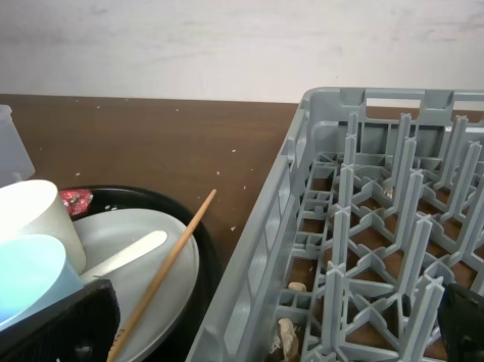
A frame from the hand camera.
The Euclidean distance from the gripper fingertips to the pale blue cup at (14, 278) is 23.4 cm.
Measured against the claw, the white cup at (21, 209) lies left.
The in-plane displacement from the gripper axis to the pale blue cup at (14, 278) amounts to 18.5 cm to the left and 9.2 cm down.
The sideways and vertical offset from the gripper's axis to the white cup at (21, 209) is 22.6 cm to the left and 7.6 cm down.
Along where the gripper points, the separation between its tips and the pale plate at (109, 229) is 22.6 cm.
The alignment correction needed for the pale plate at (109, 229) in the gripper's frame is 17.7 cm to the left and 12.7 cm down.
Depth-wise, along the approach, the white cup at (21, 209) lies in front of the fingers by 18.1 cm.
